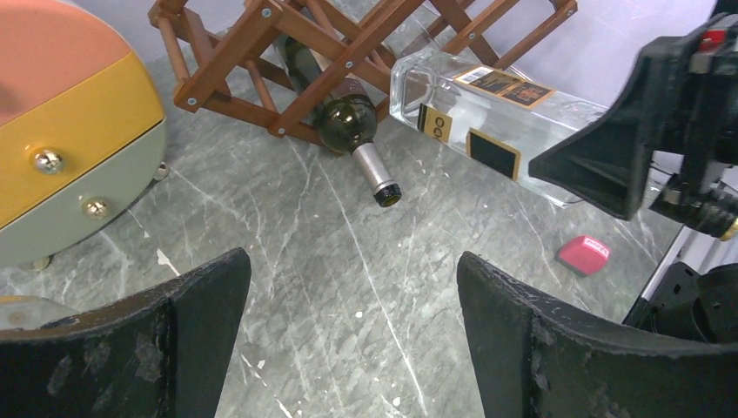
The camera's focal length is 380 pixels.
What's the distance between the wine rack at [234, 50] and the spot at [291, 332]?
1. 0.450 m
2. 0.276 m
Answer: 2. 0.276 m
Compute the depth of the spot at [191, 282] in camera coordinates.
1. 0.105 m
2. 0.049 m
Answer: 1. 0.105 m
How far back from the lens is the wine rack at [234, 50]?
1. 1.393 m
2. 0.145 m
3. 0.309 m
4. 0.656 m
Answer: 3. 0.309 m
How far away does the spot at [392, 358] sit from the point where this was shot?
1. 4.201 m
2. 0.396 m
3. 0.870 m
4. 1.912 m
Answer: 2. 0.396 m
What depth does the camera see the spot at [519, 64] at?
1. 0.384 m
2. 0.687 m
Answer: 2. 0.687 m
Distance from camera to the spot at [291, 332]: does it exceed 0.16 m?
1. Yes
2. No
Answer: 1. Yes
